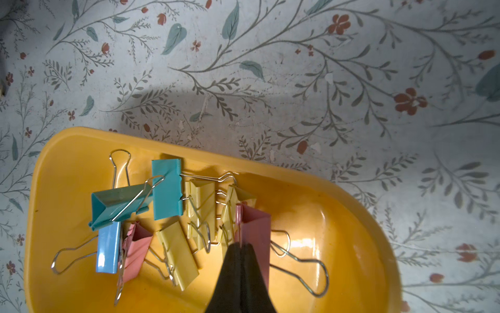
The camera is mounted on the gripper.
Facing the lens head-on, would the yellow clip at x=170, y=235 be off to your left or right? right
Turning the image 90 degrees counterclockwise, in which half would the pink clip at x=138, y=240 land, bottom or top? bottom
Moving sideways, through which edge could the pink clip at x=138, y=240 leave the frame after the shorter trip: left or right? left
